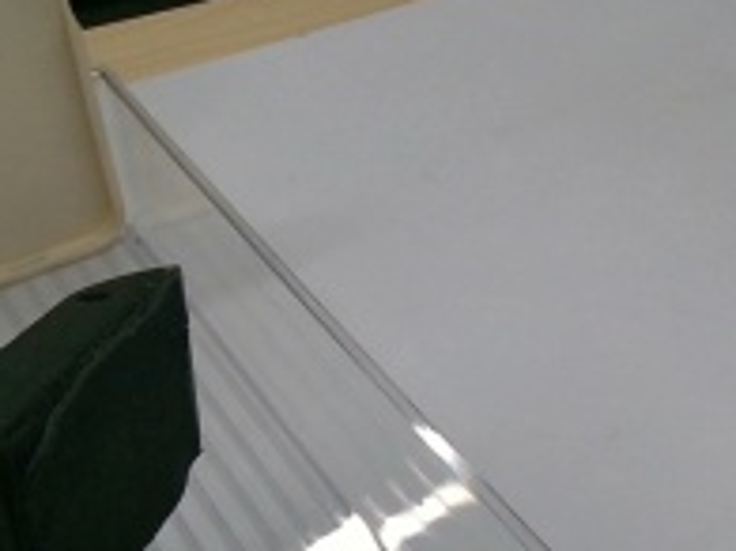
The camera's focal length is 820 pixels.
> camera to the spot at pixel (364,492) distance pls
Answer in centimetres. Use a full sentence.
From where the picture was taken, the spot at pixel (364,492) is about 26.9 centimetres away.
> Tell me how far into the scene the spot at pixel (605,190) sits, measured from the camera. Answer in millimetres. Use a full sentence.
The spot at pixel (605,190) appears at a camera distance of 395 millimetres.
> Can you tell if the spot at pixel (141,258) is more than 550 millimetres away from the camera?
No.
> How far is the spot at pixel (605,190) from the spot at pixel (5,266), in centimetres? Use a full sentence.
The spot at pixel (605,190) and the spot at pixel (5,266) are 26.4 centimetres apart.
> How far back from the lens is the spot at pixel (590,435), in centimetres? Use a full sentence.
The spot at pixel (590,435) has a depth from the camera of 28.8 centimetres.
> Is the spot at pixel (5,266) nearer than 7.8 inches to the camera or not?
No.
